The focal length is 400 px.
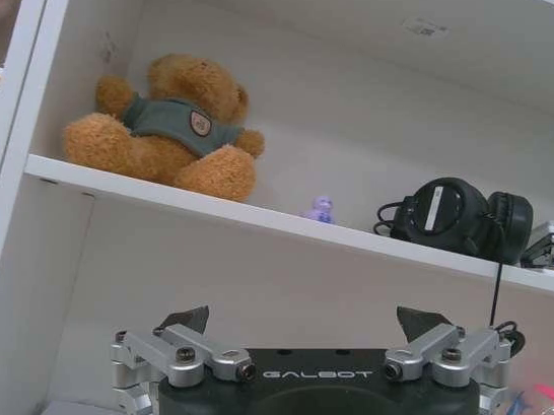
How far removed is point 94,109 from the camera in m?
0.519

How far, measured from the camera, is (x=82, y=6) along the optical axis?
1.382ft

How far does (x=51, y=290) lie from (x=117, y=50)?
335mm

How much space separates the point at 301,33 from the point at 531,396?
74.2 cm

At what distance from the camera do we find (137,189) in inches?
15.14

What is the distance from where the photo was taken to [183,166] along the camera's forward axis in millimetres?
500

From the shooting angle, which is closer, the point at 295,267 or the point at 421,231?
the point at 421,231

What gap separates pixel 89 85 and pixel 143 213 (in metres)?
0.204

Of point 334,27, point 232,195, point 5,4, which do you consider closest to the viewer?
point 232,195

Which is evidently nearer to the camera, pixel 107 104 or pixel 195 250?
pixel 107 104

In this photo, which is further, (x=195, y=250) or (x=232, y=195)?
(x=195, y=250)

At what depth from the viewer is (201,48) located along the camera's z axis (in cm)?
64.6

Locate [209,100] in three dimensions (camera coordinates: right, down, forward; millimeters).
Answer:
(-91, -144, 542)

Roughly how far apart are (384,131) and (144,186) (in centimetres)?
45.5

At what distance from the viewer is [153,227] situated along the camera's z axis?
2.018ft

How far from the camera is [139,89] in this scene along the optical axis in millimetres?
622

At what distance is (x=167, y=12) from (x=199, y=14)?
0.160ft

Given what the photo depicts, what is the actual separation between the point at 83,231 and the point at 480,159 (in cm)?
68.7

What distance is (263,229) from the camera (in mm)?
439

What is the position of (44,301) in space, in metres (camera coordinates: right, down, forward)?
(-0.288, 0.117, 0.489)

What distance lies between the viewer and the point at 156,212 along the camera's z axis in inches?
24.31

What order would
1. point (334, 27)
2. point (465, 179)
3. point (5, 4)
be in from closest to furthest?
point (5, 4)
point (334, 27)
point (465, 179)

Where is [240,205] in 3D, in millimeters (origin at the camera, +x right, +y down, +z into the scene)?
(-36, -2, 401)
